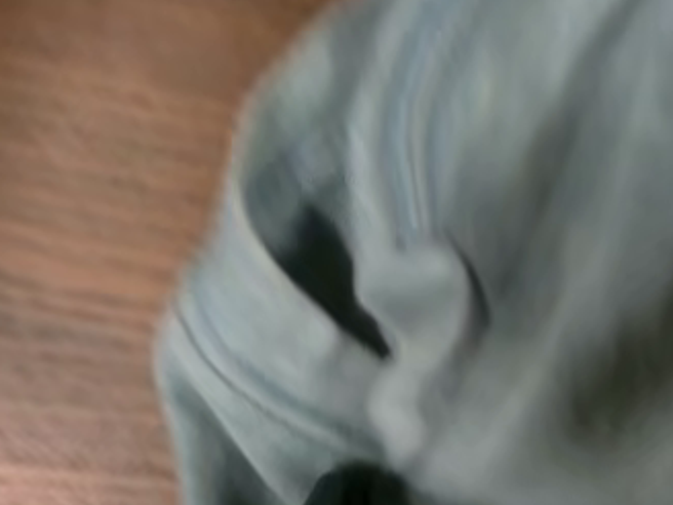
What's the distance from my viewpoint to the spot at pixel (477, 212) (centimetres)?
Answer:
The camera is 9.4 cm from the spot at pixel (477, 212).
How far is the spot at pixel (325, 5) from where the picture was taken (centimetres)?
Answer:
It's about 9.3 cm away.
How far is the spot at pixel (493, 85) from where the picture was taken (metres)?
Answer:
The depth is 0.090 m.
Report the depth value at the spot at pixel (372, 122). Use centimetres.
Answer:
9.1 cm.
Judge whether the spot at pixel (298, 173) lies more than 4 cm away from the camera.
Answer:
Yes.
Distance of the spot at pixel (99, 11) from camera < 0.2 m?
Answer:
Yes.
